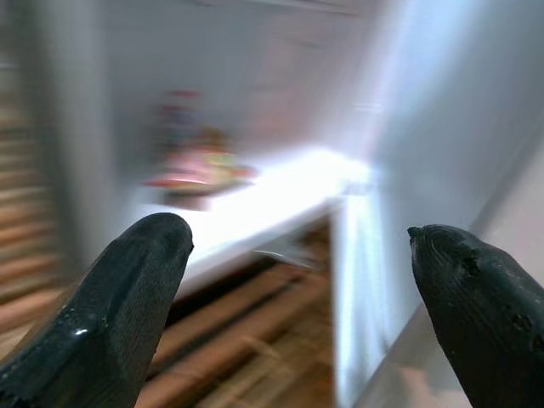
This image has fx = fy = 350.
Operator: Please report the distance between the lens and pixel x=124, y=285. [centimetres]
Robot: 6
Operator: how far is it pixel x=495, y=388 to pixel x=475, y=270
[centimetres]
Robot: 2
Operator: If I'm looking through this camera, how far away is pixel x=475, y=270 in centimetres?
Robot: 7
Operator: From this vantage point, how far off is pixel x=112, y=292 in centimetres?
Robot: 6
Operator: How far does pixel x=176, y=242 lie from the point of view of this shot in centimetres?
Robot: 9
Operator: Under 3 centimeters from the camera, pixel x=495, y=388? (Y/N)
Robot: N
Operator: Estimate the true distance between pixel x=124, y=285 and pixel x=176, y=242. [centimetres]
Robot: 3
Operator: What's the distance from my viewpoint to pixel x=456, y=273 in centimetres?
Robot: 8
